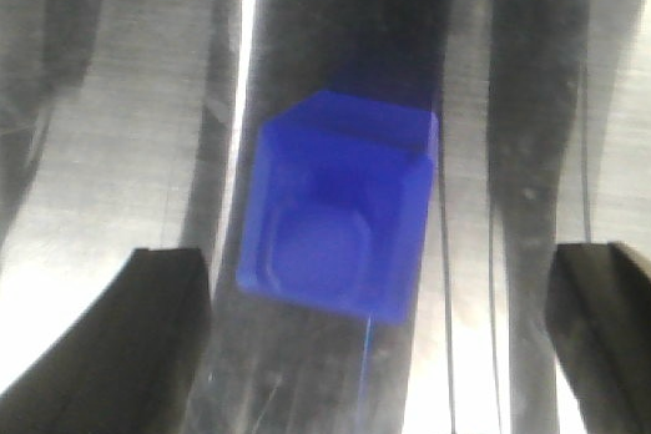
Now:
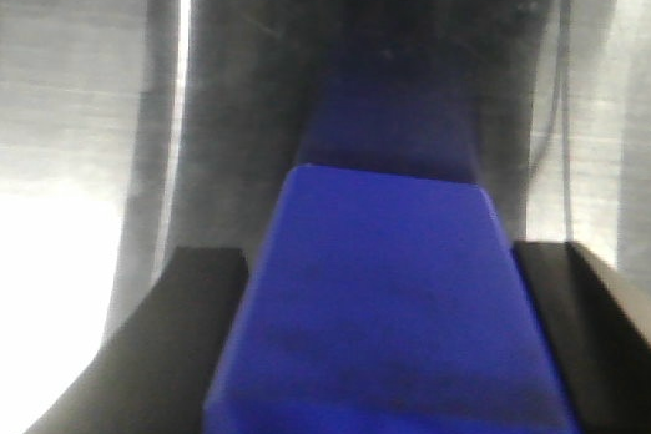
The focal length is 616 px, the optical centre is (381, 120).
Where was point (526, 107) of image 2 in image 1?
[466, 62]
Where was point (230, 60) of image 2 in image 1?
[284, 31]
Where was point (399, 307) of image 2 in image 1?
[370, 128]
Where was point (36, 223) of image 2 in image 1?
[159, 136]
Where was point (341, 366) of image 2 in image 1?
[334, 132]
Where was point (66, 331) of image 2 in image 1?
[170, 213]
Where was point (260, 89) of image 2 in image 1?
[301, 49]
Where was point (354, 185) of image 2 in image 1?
[357, 104]
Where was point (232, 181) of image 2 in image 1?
[282, 109]
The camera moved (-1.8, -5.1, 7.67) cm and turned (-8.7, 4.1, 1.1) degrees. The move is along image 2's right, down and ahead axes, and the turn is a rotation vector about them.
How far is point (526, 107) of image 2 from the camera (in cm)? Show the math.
Match in image 1: (466, 62)
Lens distortion: small
Without the rotation = (466, 62) rotated by (8.7, -4.1, -1.1) degrees = (421, -35)
Disparity in y = -35 - 107 = -142 px
Pixels from centre = -35 - 120 = -155 px
Depth = (focal length × move down - pixels from centre × move ahead) / disparity = (616 × (-5.1) - (-155) × 7.67) / (-142) = (-3141.6 - (-1188.85)) / (-142) = -1952.75 / (-142) = 13.8 cm
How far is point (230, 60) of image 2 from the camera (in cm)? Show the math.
Match in image 1: (284, 31)
Lens distortion: small
Without the rotation = (284, 31) rotated by (8.7, -4.1, -1.1) degrees = (231, -67)
Disparity in y = -67 - 60 = -127 px
Pixels from centre = -67 - 120 = -187 px
Depth = (focal length × move down - pixels from centre × move ahead) / disparity = (616 × (-5.1) - (-187) × 7.67) / (-127) = (-3141.6 - (-1434.29)) / (-127) = -1707.31 / (-127) = 13.4 cm
